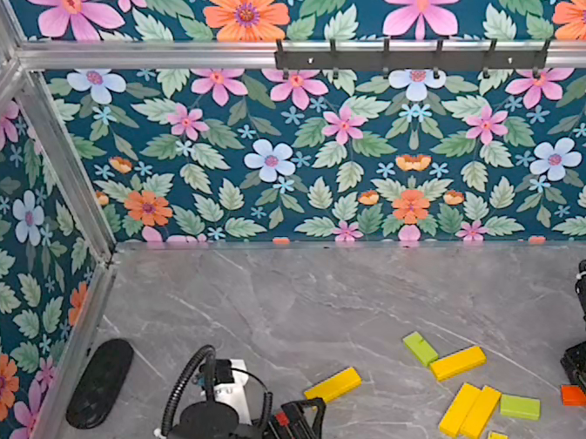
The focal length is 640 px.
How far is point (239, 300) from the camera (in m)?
1.15
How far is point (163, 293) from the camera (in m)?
1.15
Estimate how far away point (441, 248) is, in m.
1.23
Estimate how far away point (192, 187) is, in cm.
116.0
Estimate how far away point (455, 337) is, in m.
1.09
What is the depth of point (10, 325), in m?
0.98
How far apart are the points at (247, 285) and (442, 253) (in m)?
0.37
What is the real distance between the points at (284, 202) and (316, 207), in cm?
6.0
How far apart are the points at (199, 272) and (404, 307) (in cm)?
38.9
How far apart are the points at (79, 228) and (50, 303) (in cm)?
17.0
